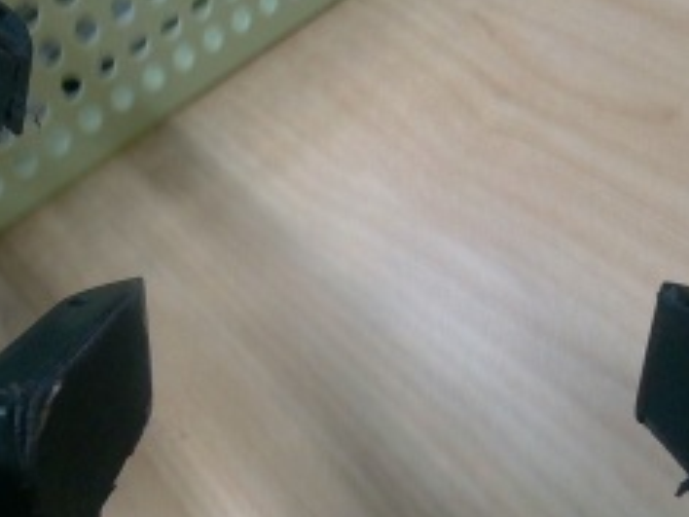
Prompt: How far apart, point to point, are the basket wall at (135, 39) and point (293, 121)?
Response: 6.6 cm

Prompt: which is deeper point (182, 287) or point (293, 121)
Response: point (293, 121)

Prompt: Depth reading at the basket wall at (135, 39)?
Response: 23.8 cm

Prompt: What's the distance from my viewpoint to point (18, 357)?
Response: 6.1 cm

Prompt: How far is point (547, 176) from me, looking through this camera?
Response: 22.7 cm

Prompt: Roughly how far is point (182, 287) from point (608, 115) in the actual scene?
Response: 16.8 cm

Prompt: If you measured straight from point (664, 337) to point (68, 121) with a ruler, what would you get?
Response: 21.9 cm

